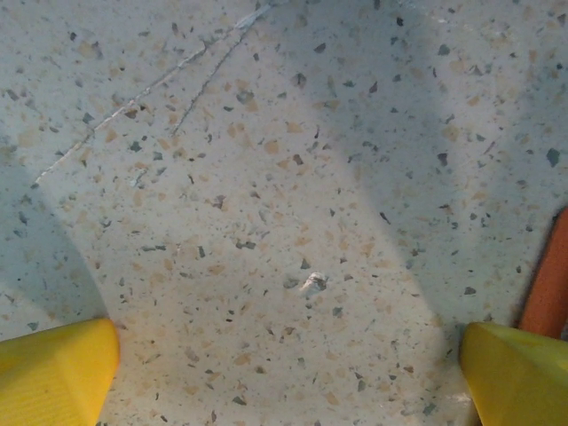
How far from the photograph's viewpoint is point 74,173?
0.090m

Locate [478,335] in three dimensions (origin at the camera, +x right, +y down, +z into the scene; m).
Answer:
(0.048, 0.031, 0.085)

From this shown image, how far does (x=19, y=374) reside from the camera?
0.062m

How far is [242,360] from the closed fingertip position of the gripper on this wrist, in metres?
0.014

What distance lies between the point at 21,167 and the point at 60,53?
0.031 meters

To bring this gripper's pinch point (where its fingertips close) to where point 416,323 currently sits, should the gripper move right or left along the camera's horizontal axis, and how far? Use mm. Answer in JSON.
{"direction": "right", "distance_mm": 34}

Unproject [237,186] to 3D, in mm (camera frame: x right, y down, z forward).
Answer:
(-12, -7, 89)

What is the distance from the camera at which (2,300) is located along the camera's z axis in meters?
0.094

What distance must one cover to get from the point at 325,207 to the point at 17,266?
8.5 centimetres

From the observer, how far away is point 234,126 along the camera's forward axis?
88 mm

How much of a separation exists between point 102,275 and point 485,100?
0.109 meters

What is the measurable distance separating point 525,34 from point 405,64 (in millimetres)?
30

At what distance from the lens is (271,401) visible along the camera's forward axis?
9.6 cm

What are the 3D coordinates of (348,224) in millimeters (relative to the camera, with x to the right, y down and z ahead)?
(17, 3, 90)

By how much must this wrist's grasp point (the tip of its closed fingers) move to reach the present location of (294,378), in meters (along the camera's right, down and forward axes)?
(0.002, 0.012, 0.002)

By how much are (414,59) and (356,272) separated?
5.6 cm

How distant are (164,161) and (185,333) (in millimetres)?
47

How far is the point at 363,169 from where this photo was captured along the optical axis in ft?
0.289

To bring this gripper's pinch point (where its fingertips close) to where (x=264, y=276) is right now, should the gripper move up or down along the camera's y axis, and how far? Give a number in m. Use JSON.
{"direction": "up", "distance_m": 0.017}

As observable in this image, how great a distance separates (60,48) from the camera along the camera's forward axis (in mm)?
86

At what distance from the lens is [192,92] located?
87 millimetres

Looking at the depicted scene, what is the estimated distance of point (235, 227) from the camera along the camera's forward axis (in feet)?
0.297
